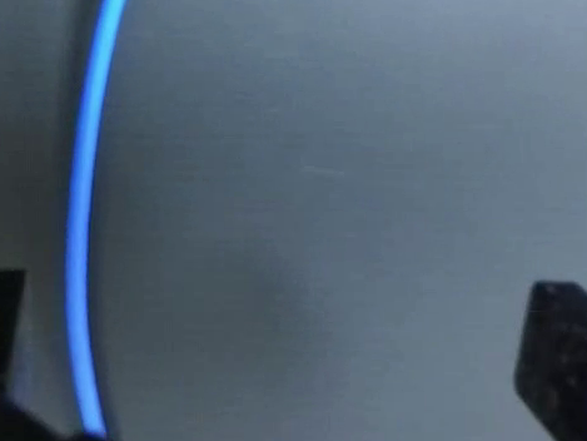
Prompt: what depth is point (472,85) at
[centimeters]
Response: Roughly 26.3 cm from the viewpoint.

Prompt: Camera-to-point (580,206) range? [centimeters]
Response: 27.5 cm or so.

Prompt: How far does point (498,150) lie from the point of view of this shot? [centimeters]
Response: It's roughly 26.8 cm from the lens.

